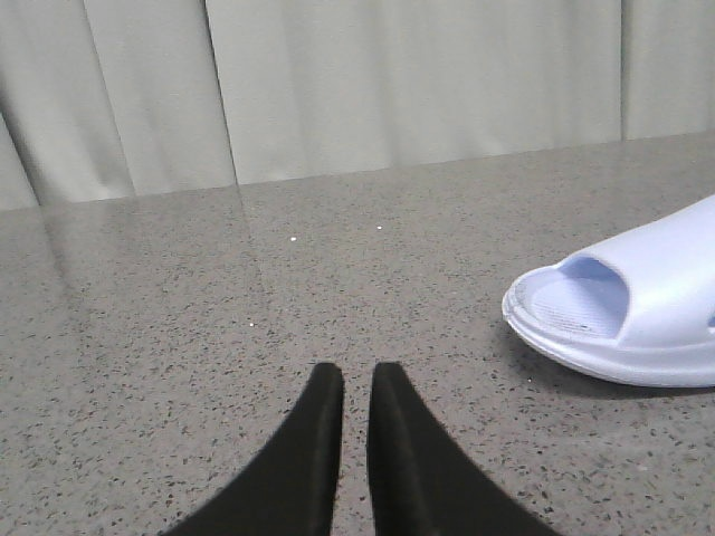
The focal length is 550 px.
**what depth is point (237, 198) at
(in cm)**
58.3cm.

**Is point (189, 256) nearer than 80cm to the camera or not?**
Yes.

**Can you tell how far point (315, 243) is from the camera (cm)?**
44.3cm.

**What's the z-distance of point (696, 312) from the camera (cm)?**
22.6cm.

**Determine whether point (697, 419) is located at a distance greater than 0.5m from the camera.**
No.

